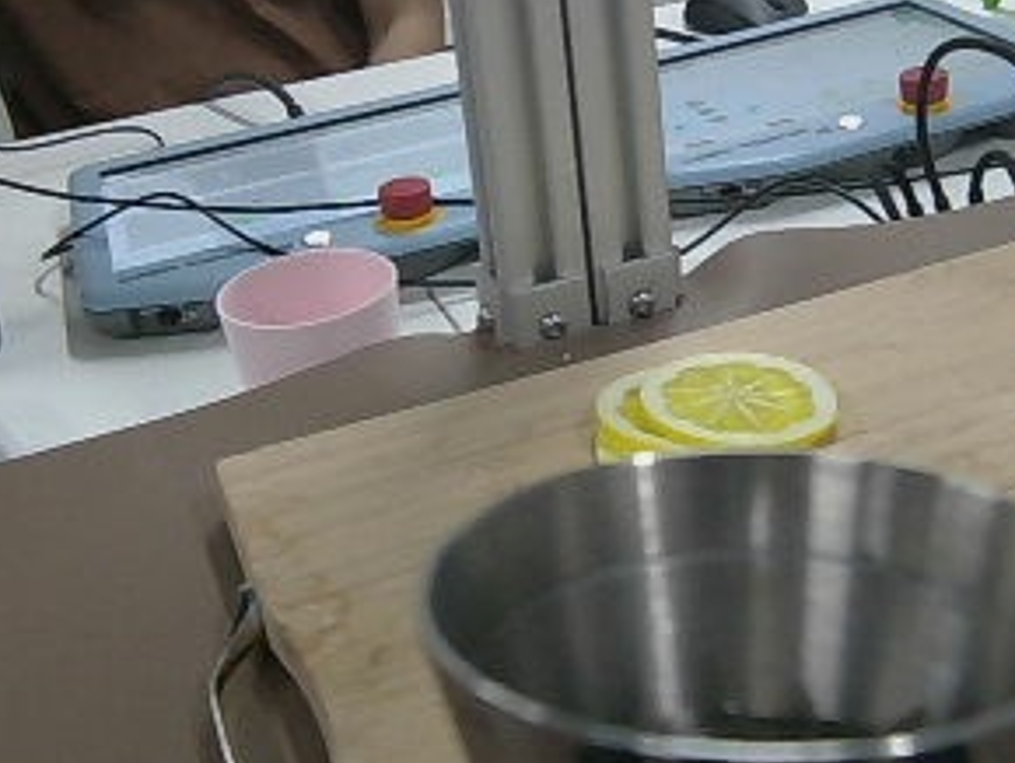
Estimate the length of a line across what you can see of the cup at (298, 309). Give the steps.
Actual span ≈ 7.6 cm
Endpoints: (228, 335), (396, 275)
Apparent span = √((396 − 228)² + (335 − 275)²) = 178 px
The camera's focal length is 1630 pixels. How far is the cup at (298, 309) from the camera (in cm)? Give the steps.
Distance = focal length × actual span / apparent span = 1630 × 7.6 / 178 = 69.6 cm
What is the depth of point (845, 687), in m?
0.198
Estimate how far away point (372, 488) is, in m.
0.458
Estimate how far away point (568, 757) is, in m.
0.145
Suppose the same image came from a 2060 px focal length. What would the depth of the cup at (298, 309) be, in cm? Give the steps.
Distance = focal length × actual span / apparent span = 2060 × 7.6 / 178 = 88.0 cm
